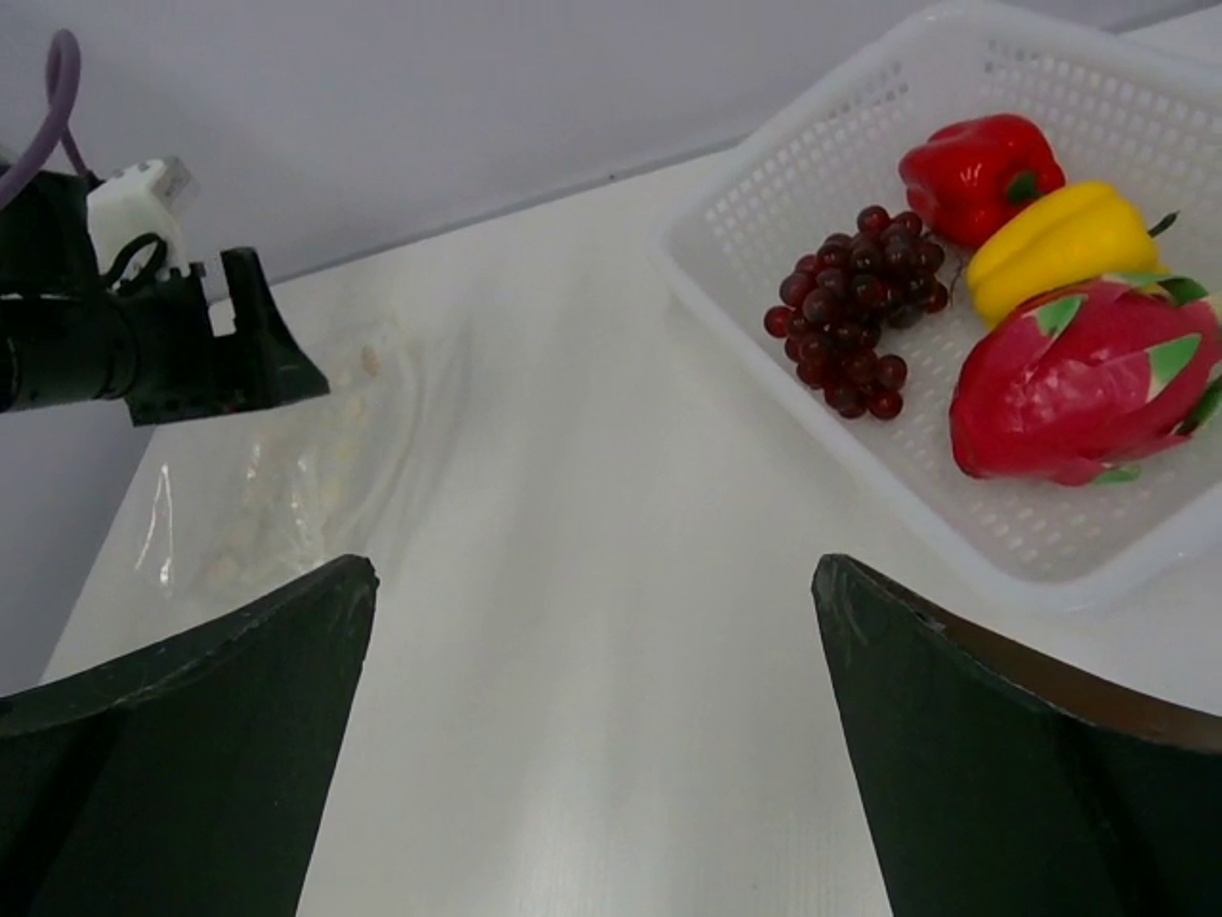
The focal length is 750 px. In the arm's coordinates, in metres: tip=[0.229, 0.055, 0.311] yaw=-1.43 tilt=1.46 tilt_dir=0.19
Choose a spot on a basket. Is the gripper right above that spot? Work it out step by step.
Basket: at (1131, 113)
Spot straight below the gripper: (854, 797)
Error right in the picture ≈ 0.219 m
Error up in the picture ≈ 0.314 m
Picture right, in the arm's axes = (cos(yaw), sin(yaw)) = (cos(-1.43), sin(-1.43)) = (0.140, -0.990)
Picture up, in the arm's axes = (-sin(yaw), cos(yaw)) = (0.990, 0.140)
Move = error right × picture right + error up × picture up = 0.219 × (0.140, -0.990) + 0.314 × (0.990, 0.140) = (0.342, -0.173) m
New position = tip + move = (0.229, 0.055) + (0.342, -0.173) = (0.571, -0.118) m
Distance to move = √(0.342² + (-0.173)²) = 0.383 m
Lined up (within 0.02 m)? 0.383 ≥ 0.02, so no
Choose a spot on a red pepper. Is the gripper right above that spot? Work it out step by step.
Red pepper: at (982, 167)
Spot straight below the gripper: (854, 797)
Error right in the picture ≈ 0.145 m
Error up in the picture ≈ 0.318 m
Picture right, in the arm's axes = (cos(yaw), sin(yaw)) = (cos(-1.43), sin(-1.43)) = (0.140, -0.990)
Picture up, in the arm's axes = (-sin(yaw), cos(yaw)) = (0.990, 0.140)
Move = error right × picture right + error up × picture up = 0.145 × (0.140, -0.990) + 0.318 × (0.990, 0.140) = (0.335, -0.099) m
New position = tip + move = (0.229, 0.055) + (0.335, -0.099) = (0.564, -0.044) m
Distance to move = √(0.335² + (-0.099)²) = 0.349 m
Lined up (within 0.02 m)? 0.349 ≥ 0.02, so no
